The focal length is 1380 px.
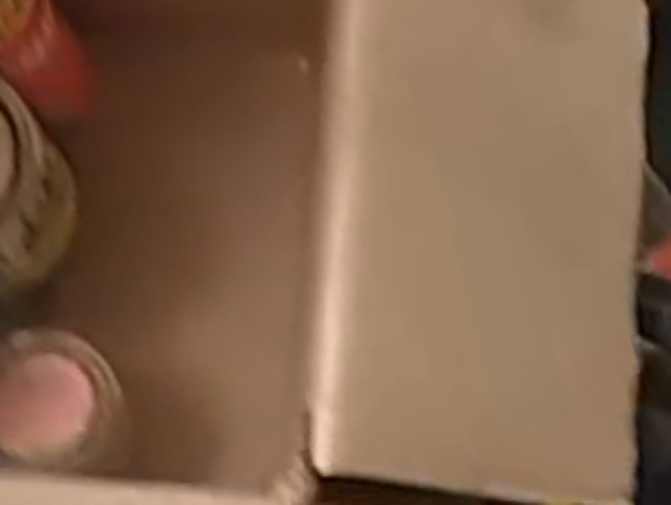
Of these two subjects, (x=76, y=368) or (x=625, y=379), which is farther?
(x=76, y=368)

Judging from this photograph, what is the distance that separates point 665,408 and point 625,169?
112 mm

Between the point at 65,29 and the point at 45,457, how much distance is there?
0.698 ft

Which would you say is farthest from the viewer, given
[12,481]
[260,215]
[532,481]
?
[260,215]

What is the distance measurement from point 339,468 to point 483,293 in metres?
0.10

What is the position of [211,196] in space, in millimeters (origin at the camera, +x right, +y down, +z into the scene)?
(-73, -33, 805)

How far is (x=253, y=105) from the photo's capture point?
78.9 centimetres

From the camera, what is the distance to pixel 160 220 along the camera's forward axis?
0.80m

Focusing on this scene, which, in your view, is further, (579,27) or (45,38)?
(45,38)

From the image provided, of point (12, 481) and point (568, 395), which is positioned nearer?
point (12, 481)

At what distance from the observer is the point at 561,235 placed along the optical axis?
1.796 feet

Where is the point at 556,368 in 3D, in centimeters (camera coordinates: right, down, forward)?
(8.4, 4.4, 53.3)

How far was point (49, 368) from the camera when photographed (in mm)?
661

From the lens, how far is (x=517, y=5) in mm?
542

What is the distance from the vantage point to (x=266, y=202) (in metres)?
0.82

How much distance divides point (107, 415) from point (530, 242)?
23.2cm

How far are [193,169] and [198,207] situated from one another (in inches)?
0.95

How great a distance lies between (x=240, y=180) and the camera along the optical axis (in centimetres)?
80.8

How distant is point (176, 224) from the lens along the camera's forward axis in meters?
0.80

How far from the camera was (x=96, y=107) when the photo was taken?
29.61 inches

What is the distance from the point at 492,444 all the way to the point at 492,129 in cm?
12.1

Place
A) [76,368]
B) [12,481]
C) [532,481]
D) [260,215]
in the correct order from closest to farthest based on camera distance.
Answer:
[12,481] → [532,481] → [76,368] → [260,215]

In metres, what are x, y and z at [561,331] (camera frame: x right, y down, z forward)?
(0.086, 0.030, 0.539)
